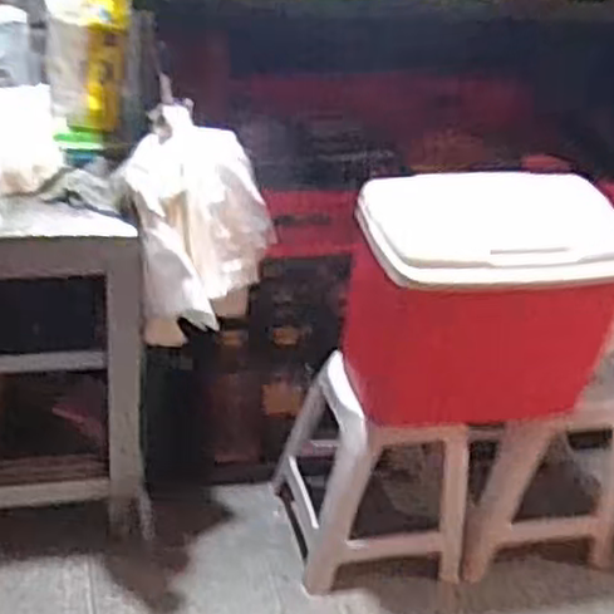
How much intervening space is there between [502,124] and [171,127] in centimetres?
105.1

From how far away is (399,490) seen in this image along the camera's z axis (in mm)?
2182

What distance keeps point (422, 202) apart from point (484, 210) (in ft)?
0.364

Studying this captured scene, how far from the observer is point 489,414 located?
1.886m

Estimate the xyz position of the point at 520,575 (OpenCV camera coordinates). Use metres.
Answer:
(0.495, 0.627, 2.000)

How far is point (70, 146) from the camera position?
1.574 metres

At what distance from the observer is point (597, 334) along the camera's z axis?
182.3 centimetres

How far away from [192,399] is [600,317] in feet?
3.390

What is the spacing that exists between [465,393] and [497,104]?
0.782m

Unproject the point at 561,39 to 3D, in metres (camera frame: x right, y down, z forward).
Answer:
(0.586, -0.603, 2.227)

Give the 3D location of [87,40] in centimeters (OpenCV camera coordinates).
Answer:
(-38.5, -45.1, 159.5)

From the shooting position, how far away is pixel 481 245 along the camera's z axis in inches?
61.59

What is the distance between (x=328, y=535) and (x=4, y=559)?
2.473 ft

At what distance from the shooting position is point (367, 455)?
5.758 feet

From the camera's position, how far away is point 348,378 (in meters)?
1.850

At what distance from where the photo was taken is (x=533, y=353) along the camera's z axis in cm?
185.8

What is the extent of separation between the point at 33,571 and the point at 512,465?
1097 millimetres

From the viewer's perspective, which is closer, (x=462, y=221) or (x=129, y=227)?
(x=129, y=227)

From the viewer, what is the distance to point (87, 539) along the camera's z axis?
6.911ft
